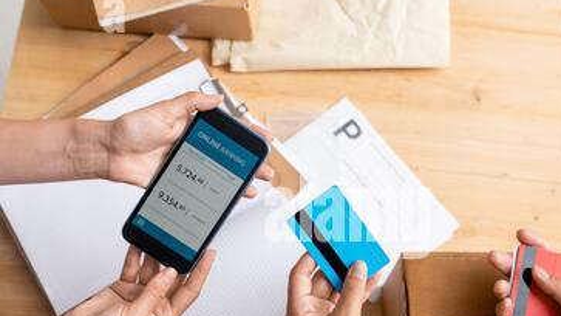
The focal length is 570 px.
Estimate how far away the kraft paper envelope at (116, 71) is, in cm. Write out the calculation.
Edges: (44, 116), (181, 39)
Physical size across the view ≈ 20.2 cm
Size in pixels = sqrt((181 - 44)^2 + (116 - 39)^2) = 157 px
Depth = focal length * physical size / size in pixels = 570 * 20.2 / 157 = 73.3 cm
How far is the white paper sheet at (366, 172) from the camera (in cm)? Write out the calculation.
Edges: (313, 120), (429, 252)
Physical size across the view ≈ 22.8 cm
Size in pixels = sqrt((429 - 313)^2 + (252 - 120)^2) = 176 px
Depth = focal length * physical size / size in pixels = 570 * 22.8 / 176 = 73.8 cm
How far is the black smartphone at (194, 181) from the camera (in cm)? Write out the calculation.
Edges: (241, 122), (152, 258)
Physical size across the view ≈ 17.0 cm
Size in pixels = sqrt((241 - 152)^2 + (258 - 122)^2) = 163 px
Depth = focal length * physical size / size in pixels = 570 * 17.0 / 163 = 59.4 cm
